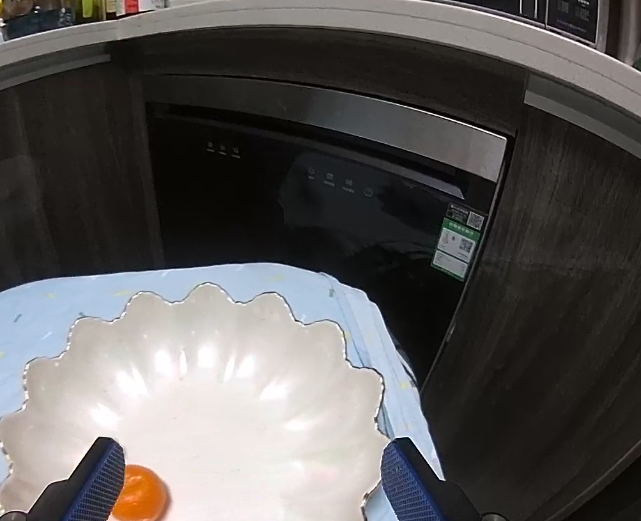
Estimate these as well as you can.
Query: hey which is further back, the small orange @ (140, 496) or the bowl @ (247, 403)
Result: bowl
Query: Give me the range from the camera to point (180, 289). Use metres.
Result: 0.438
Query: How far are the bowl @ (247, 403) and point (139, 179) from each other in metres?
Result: 0.584
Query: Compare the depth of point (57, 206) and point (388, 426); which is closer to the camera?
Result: point (388, 426)
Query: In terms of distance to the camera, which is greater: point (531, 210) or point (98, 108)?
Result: point (98, 108)
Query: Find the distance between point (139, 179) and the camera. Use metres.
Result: 0.719
